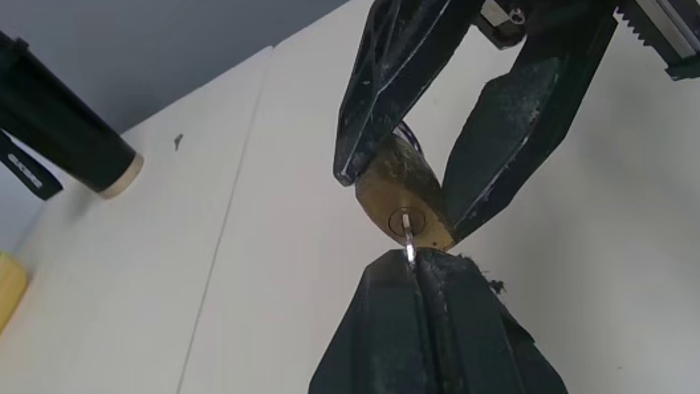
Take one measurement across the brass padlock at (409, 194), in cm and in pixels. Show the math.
Physical size ~ 1.7 cm
Endpoints: (368, 217), (436, 180)
Size in the image = sqrt((436 - 368)**2 + (217 - 180)**2) = 77 px
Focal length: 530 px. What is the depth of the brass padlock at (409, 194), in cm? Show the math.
Depth = focal length * physical size / size in the image = 530 * 1.7 / 77 = 11.7 cm
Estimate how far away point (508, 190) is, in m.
0.112
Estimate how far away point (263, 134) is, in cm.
46.2
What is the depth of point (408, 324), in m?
0.070
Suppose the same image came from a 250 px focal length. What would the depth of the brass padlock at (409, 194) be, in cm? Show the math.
Depth = focal length * physical size / size in the image = 250 * 1.7 / 77 = 5.5 cm
